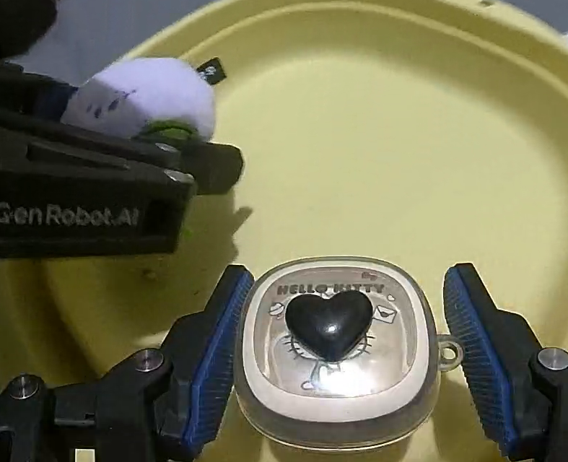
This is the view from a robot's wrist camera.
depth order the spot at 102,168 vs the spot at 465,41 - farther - The spot at 465,41
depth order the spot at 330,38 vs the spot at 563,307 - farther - The spot at 330,38
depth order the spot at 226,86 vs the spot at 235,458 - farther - The spot at 226,86
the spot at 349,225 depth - 0.189 metres
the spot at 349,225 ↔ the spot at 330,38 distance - 0.126 metres
